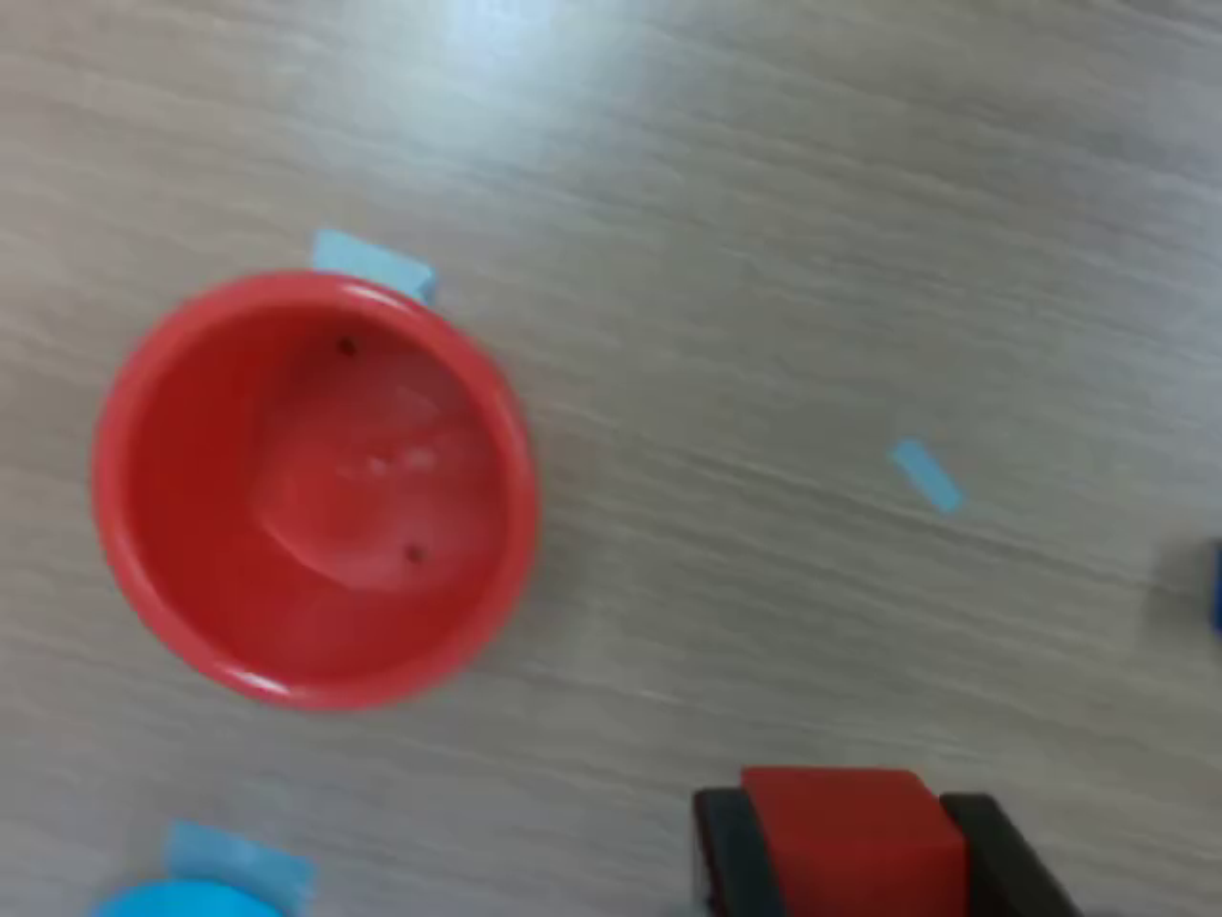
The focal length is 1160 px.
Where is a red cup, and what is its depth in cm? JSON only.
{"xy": [316, 491], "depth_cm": 32.0}
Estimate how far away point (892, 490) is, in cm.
32.3
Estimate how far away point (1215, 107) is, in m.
0.304
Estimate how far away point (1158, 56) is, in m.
0.302
